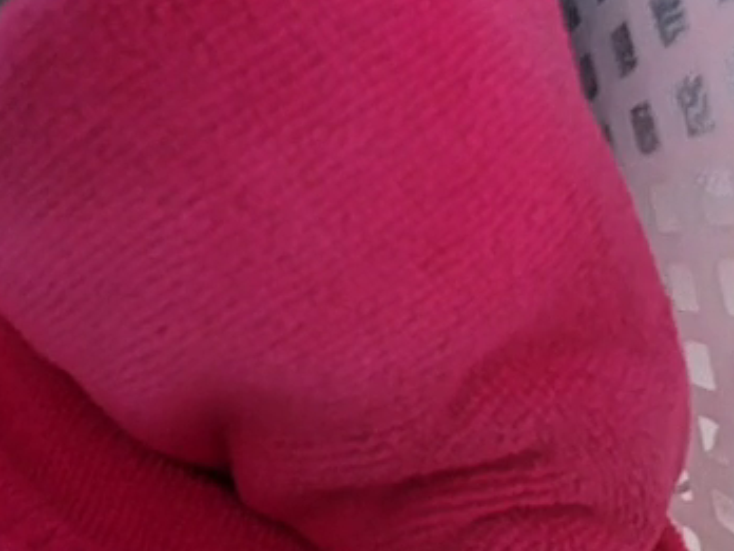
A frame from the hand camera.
**Question:** Guess how far the spot at 186,421 is from the lens.
**Answer:** Approx. 7.4 cm

**Question:** If I'm looking through this camera, how far away is the spot at 342,368?
**Answer:** Approx. 6.8 cm

**Question:** Depth reading at the spot at 211,332?
**Answer:** Approx. 6.8 cm

**Question:** From this vantage point, how far off is the spot at 117,328?
**Answer:** Approx. 6.9 cm

**Question:** So how far is the spot at 650,64 from the spot at 186,421?
**Answer:** Approx. 6.4 cm

**Question:** Can you estimate how far the spot at 117,328 is from the spot at 515,374?
**Answer:** Approx. 3.9 cm

**Question:** Find the depth of the spot at 650,64.
**Answer:** Approx. 7.4 cm

**Question:** Let me know the depth of the spot at 515,374.
**Answer:** Approx. 6.9 cm

